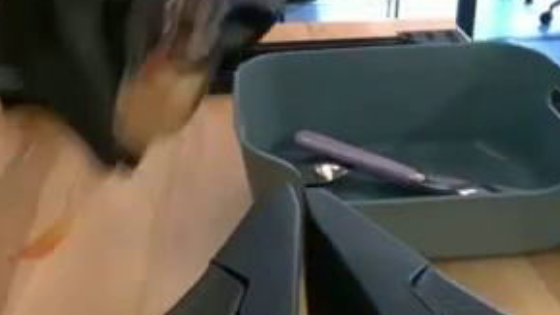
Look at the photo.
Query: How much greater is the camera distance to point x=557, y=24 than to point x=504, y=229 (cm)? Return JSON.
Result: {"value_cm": 279.2}
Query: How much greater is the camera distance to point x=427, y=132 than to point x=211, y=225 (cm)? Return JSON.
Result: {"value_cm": 6.0}
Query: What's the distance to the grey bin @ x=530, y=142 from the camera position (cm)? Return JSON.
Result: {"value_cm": 42.0}
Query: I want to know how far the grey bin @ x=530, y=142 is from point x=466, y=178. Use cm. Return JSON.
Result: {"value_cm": 4.7}
